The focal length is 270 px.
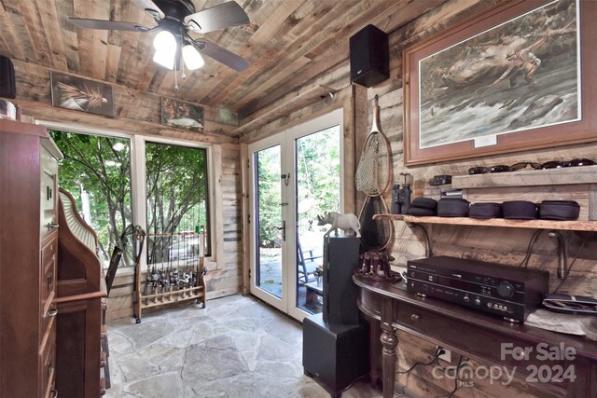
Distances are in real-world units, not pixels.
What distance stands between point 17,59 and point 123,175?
4.56ft

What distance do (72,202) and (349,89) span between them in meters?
2.42

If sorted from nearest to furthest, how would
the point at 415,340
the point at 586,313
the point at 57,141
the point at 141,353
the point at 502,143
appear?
the point at 586,313 < the point at 502,143 < the point at 415,340 < the point at 141,353 < the point at 57,141

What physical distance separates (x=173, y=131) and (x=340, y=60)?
2.33m

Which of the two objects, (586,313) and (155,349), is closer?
(586,313)

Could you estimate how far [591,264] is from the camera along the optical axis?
1.15m

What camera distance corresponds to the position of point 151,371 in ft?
7.06

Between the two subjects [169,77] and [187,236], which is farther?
[187,236]

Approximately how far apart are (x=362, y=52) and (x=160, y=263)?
329 cm

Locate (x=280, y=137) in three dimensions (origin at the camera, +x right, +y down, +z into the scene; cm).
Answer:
(-22, -74, 324)

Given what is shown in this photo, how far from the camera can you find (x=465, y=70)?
61.2 inches

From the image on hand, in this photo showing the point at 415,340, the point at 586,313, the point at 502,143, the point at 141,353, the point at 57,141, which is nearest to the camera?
the point at 586,313

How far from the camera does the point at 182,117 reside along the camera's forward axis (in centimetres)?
357

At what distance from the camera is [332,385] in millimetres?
1814

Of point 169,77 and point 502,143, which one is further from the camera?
point 169,77

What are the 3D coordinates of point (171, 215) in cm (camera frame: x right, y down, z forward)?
(-169, 22, 359)

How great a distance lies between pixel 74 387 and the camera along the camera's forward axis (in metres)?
1.45

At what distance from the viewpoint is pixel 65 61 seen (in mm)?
2648

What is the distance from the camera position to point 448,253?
164 centimetres

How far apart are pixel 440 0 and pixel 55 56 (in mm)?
3293

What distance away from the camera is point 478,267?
4.19 ft

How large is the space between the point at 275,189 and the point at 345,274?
175 cm

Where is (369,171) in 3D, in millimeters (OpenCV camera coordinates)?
(544, -213, 2059)
